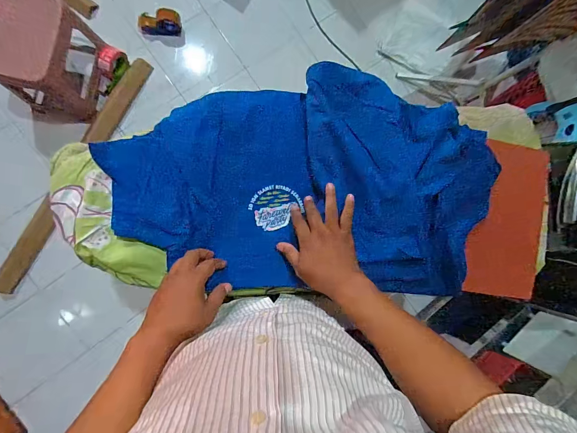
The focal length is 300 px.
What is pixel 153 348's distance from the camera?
0.393 metres

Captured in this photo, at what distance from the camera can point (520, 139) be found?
642mm

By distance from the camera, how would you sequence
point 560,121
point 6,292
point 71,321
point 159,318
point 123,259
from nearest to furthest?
point 159,318
point 123,259
point 560,121
point 6,292
point 71,321

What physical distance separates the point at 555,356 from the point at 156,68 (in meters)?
1.632

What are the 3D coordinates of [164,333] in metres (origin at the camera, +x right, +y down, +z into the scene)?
(-0.167, 0.157, 0.405)

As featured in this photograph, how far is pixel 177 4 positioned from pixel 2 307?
4.319ft

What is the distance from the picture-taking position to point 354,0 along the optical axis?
1261 mm

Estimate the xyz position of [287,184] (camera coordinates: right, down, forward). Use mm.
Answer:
(-2, -58, 553)

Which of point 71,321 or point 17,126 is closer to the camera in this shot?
point 17,126

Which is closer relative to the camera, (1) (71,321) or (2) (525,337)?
(2) (525,337)

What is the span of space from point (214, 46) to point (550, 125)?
1.225 meters

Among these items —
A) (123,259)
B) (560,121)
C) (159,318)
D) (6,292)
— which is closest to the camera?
(159,318)

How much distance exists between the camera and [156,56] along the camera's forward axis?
1205 millimetres

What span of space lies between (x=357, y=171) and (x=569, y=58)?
0.919 meters

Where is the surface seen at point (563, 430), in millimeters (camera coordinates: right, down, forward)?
(252, 196, 277)

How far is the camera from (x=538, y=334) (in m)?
0.879

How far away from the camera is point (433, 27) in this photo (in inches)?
50.04

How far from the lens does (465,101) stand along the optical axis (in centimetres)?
132.9

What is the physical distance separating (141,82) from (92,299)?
0.927 metres

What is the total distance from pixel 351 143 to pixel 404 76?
3.341 feet

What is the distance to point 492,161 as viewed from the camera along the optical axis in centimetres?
56.2

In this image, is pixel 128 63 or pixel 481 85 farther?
pixel 481 85

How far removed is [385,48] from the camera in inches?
51.98
